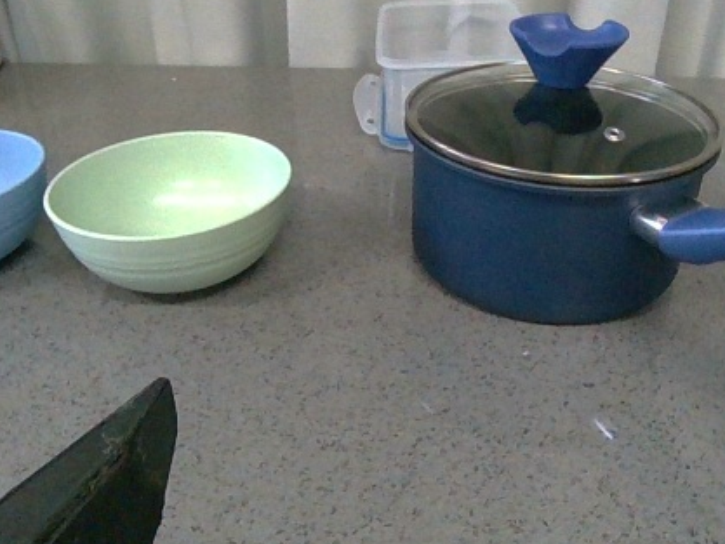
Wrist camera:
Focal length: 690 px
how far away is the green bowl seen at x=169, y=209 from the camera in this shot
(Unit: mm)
Looks like 439 millimeters.
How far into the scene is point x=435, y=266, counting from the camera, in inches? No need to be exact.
Its depth is about 15 inches.
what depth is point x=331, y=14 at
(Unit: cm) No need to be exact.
Roughly 70 centimeters from the viewpoint.
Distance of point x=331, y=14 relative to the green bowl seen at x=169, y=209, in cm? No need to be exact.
Straight line: 36 centimeters.
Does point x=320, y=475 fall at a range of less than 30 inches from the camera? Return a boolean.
true
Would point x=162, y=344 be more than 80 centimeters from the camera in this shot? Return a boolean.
false
